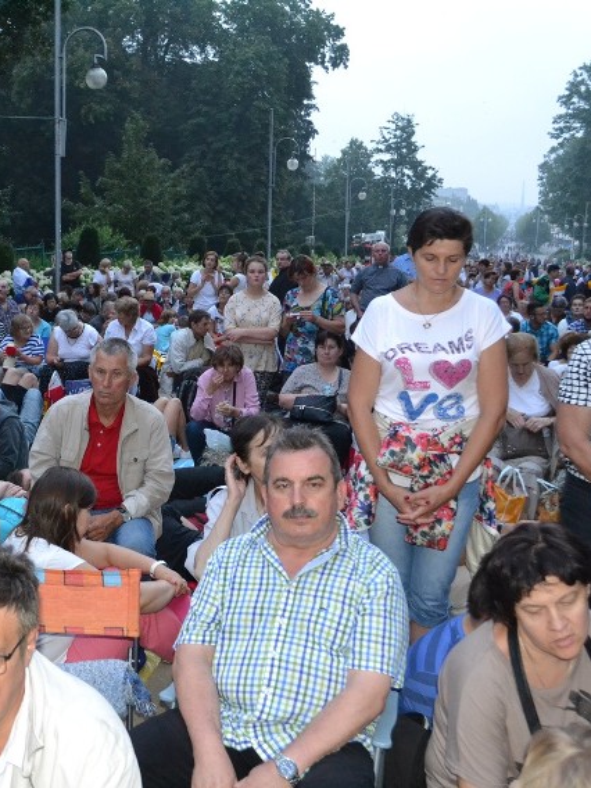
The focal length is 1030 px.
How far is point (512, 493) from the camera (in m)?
5.609
